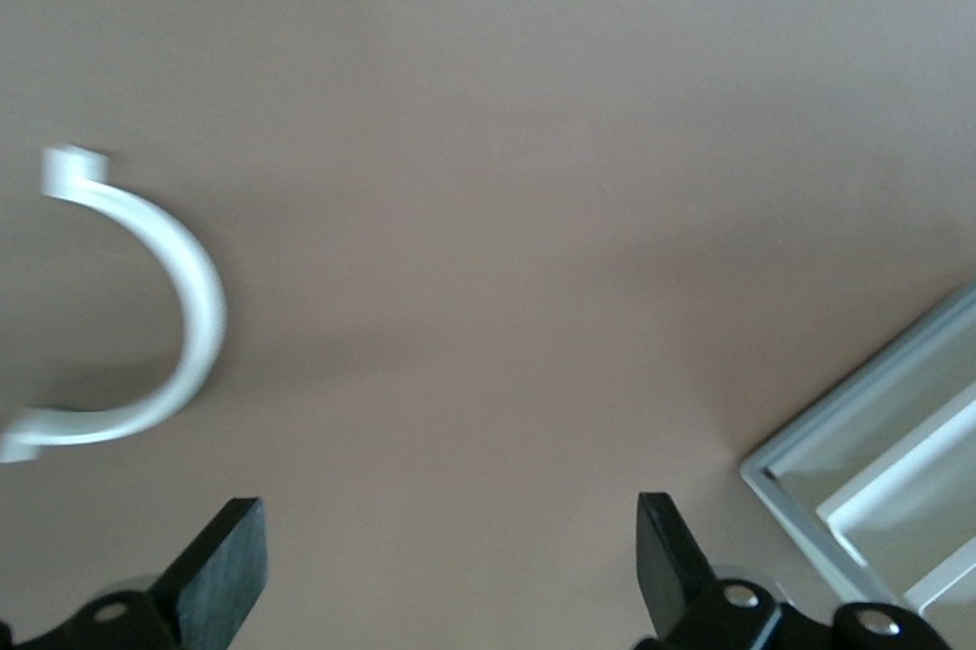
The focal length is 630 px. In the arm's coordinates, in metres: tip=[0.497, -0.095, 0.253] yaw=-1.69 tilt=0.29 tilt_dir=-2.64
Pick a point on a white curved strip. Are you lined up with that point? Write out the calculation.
White curved strip: pixel (74, 173)
Spot straight below the gripper: (408, 244)
Error right in the picture ≈ -0.183 m
Error up in the picture ≈ 0.057 m
Picture right, in the arm's axes = (cos(yaw), sin(yaw)) = (cos(-1.69), sin(-1.69)) = (-0.119, -0.993)
Picture up, in the arm's axes = (-sin(yaw), cos(yaw)) = (0.993, -0.119)
Move = error right × picture right + error up × picture up = -0.183 × (-0.119, -0.993) + 0.057 × (0.993, -0.119) = (0.078, 0.175) m
Goal = tip + move = (0.497, -0.095) + (0.078, 0.175) = (0.575, 0.080) m
Distance to move = √(0.078² + 0.175²) = 0.192 m
Lined up (within 0.02 m)? 0.192 ≥ 0.02, so no
